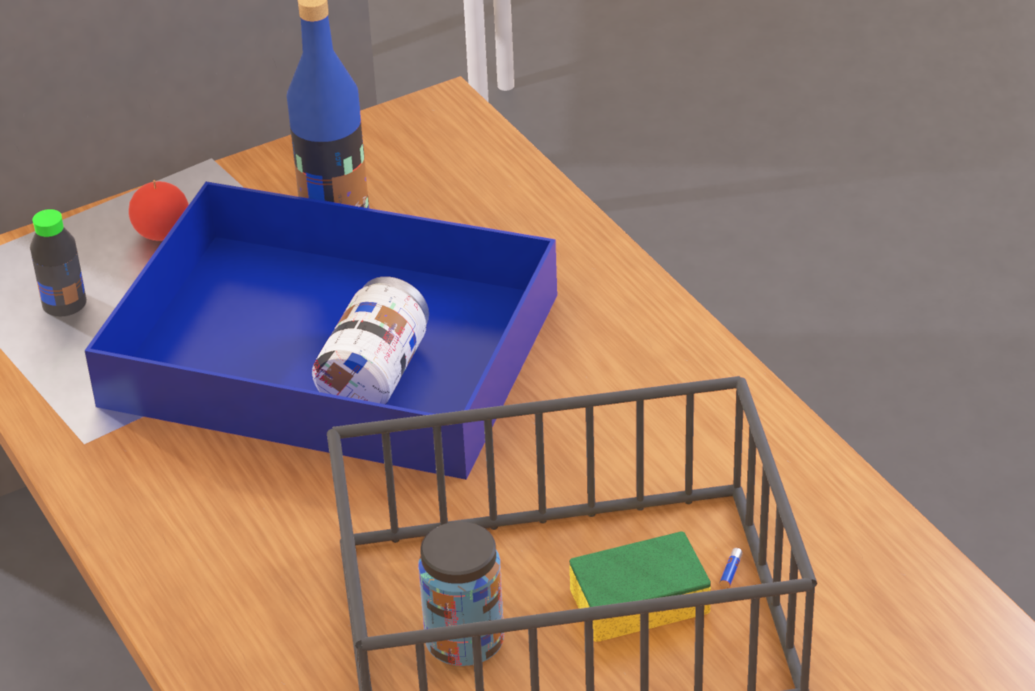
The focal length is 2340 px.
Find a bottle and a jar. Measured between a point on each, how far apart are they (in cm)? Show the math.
Bottle: pixel (57, 265), depth ≈ 246.0 cm
Jar: pixel (373, 341), depth ≈ 232.2 cm
Difference in the image plane ≈ 35.0 cm
Depth difference = 246.0 - 232.2 = 13.8 cm
Straight-line distance = √(difference in the image plane² + depth difference²) = √(35.0² + 13.8²) = 37.6 cm
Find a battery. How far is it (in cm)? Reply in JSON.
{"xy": [731, 568], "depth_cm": 216.2}
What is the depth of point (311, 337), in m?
2.46
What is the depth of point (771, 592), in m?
1.95
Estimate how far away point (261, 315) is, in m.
2.49
